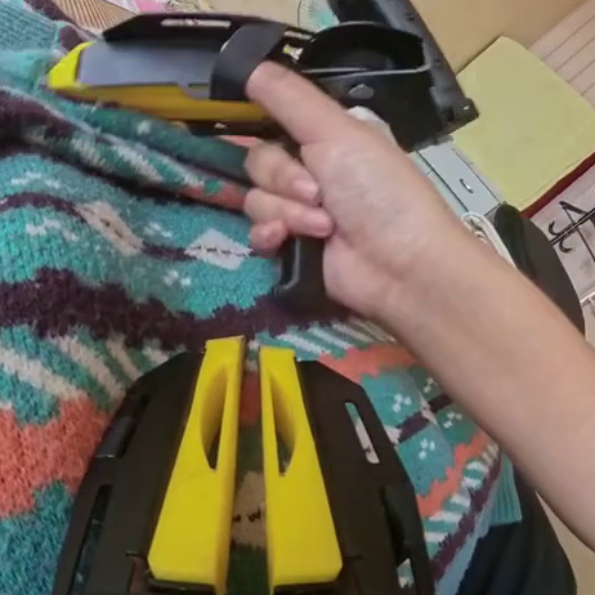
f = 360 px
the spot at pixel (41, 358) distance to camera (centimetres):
9.9
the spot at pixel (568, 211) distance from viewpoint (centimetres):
219.5
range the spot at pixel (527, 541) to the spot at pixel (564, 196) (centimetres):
268.4
